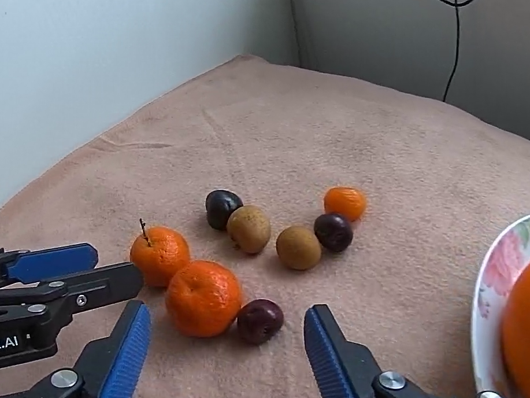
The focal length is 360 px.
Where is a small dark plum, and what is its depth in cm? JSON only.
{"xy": [332, 227], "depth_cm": 20.3}
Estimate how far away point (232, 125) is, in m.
0.341
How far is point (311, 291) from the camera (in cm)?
19.5
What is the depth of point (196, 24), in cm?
39.9
